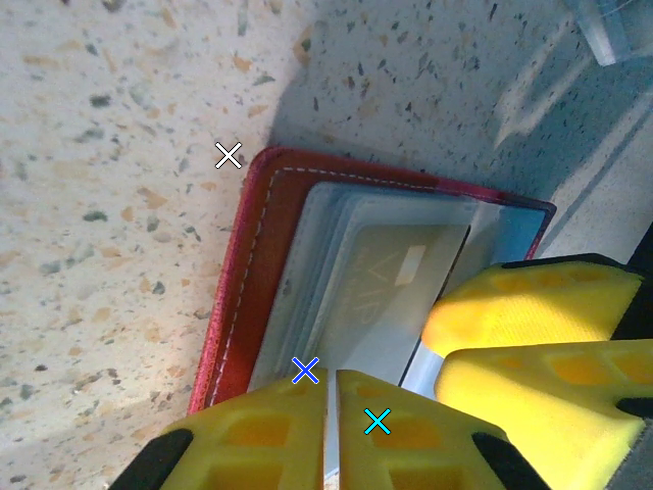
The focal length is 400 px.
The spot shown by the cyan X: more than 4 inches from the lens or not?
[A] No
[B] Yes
A
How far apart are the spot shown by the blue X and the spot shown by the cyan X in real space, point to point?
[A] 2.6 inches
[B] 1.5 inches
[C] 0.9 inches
C
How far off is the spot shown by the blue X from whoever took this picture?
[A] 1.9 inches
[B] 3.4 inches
B
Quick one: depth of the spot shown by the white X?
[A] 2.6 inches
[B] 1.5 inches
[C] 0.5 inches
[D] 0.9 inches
A
